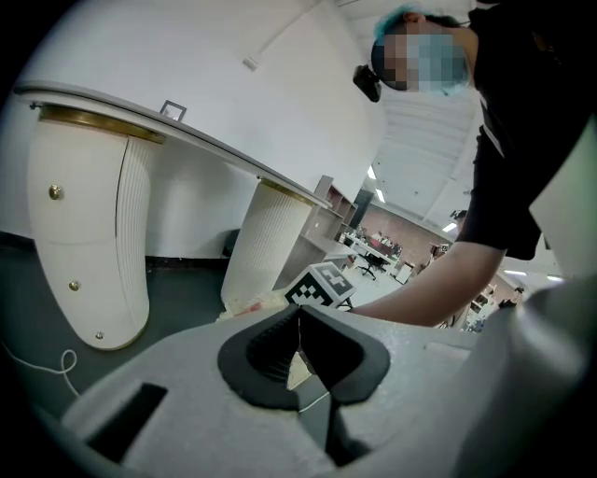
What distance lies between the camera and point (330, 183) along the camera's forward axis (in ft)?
4.107

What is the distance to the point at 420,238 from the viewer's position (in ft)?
14.606

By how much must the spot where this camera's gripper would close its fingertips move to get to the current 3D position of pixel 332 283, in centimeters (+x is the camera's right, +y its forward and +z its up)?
(3.7, 6.9, -0.9)

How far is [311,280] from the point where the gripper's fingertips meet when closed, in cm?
7.4

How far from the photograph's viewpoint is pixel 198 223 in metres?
0.767

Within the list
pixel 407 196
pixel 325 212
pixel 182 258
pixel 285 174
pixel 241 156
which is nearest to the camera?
pixel 241 156

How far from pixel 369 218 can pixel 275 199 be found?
5.975 meters

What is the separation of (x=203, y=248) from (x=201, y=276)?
0.636 ft

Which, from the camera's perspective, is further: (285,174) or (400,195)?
(400,195)

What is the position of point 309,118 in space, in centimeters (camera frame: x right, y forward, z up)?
(8.3, 89.4, 90.4)

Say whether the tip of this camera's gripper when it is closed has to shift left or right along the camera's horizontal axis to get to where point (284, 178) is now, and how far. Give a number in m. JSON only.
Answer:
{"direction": "left", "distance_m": 0.051}

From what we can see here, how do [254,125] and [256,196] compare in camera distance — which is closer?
[256,196]

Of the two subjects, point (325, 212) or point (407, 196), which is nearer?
point (325, 212)

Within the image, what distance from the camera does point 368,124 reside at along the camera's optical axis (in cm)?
143.5

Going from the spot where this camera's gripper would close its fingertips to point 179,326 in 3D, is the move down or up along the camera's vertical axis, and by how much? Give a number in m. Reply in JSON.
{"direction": "down", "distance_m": 0.384}

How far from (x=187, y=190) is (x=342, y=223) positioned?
69.75 inches

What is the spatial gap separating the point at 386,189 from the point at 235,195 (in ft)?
17.656

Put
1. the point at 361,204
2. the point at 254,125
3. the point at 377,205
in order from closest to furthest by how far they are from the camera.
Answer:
1. the point at 254,125
2. the point at 361,204
3. the point at 377,205

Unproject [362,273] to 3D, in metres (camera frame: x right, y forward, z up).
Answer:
(1.771, 3.641, -1.025)

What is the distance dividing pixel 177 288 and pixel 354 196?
7.418ft

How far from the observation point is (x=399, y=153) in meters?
2.366

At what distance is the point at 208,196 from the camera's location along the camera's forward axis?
74.0cm

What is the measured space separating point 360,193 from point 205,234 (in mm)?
2416

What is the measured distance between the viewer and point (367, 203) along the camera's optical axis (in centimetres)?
228.5

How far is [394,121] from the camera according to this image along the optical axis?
167.5 cm

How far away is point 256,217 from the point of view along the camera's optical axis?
1.924 feet

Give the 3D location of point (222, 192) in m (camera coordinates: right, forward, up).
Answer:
(-0.468, 0.791, 0.268)
